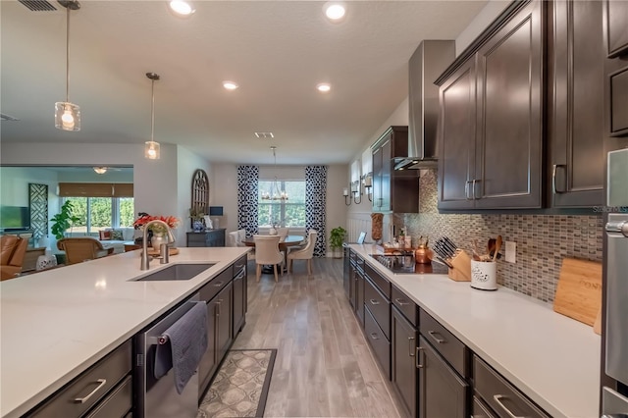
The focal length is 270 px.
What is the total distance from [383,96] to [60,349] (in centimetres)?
338

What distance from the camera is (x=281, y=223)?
835cm

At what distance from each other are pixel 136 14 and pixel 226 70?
2.74 feet

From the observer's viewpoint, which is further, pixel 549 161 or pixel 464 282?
pixel 464 282

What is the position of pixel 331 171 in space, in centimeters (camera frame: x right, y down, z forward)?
(52, -114, 822)

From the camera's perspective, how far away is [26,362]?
2.70ft

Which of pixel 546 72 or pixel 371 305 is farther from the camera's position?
pixel 371 305

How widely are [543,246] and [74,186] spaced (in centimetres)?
1120

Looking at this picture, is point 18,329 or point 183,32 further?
point 183,32

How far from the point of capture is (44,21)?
1987 millimetres

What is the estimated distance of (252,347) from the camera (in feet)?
8.93

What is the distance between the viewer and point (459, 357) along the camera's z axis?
41.8 inches

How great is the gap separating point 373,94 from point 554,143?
246 centimetres

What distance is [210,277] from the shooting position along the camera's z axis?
6.37 feet

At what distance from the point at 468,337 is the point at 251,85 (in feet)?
9.65

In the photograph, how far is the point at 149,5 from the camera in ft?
5.89

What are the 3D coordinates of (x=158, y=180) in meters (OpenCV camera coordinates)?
(-3.30, -0.61, 5.77)

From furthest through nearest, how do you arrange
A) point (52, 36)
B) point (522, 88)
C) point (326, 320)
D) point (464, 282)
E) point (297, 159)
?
point (297, 159)
point (326, 320)
point (52, 36)
point (464, 282)
point (522, 88)

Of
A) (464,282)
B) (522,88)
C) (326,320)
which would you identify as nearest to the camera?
(522,88)

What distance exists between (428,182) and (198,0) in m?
2.43

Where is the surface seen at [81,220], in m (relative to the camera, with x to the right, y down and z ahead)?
(-7.45, 0.36, 8.73)

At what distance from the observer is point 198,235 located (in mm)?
6141

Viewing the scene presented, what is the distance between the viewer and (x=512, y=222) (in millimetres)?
1619
